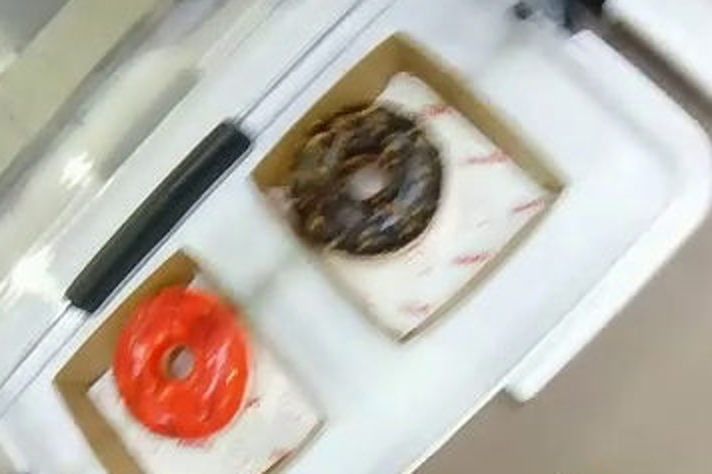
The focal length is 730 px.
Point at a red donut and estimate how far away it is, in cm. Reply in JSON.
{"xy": [181, 365], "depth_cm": 43.5}
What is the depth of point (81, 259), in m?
0.272
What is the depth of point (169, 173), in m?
0.256
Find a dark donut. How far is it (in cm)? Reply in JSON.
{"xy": [381, 137], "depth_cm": 40.9}
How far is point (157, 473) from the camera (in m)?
0.454
